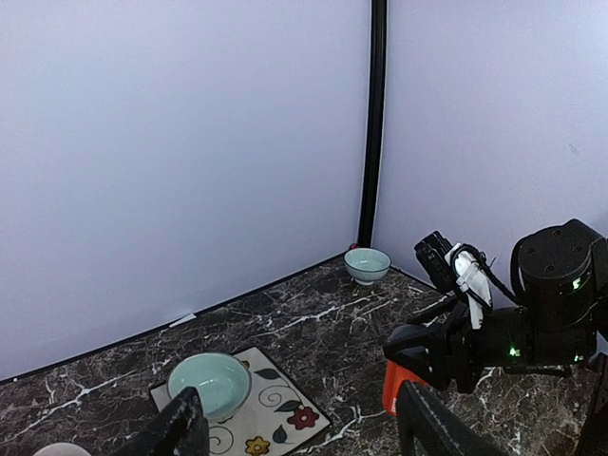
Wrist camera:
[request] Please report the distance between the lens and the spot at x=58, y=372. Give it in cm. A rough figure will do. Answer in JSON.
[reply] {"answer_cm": 45}
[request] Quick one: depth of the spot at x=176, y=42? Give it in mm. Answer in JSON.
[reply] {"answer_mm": 470}
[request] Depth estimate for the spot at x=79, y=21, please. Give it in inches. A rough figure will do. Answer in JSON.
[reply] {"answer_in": 14}
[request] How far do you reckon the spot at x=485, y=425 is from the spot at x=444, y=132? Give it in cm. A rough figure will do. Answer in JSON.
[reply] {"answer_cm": 62}
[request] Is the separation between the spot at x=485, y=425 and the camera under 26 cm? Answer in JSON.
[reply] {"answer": false}
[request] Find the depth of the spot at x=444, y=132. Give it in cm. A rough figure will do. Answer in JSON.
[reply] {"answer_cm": 69}
